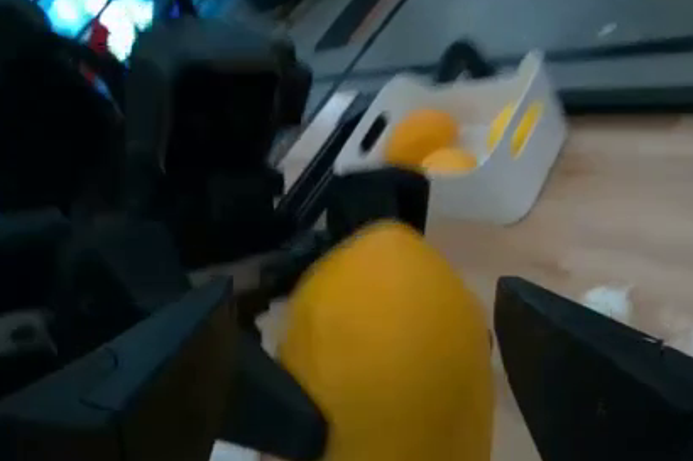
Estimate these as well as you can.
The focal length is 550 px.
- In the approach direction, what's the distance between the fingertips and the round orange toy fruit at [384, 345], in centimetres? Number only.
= 0.7
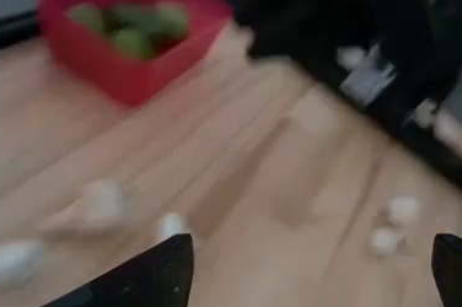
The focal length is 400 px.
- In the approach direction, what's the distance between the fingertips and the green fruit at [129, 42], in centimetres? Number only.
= 33.1
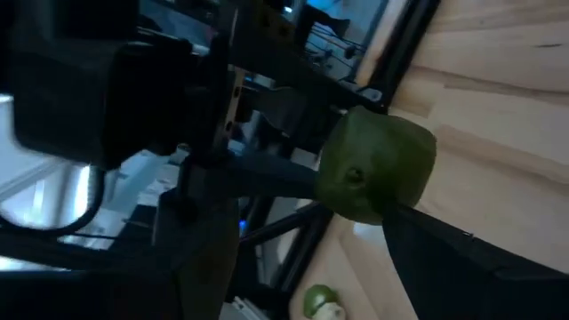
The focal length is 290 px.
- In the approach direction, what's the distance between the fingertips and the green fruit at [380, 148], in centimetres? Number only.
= 1.8
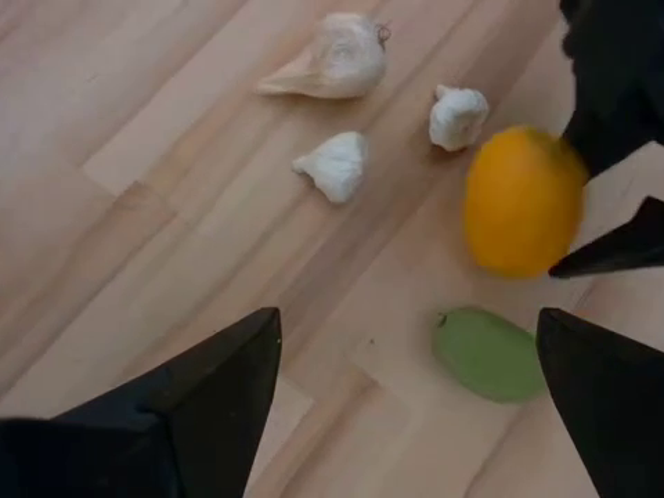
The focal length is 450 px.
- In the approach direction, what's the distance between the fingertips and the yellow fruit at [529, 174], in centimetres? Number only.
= 10.0
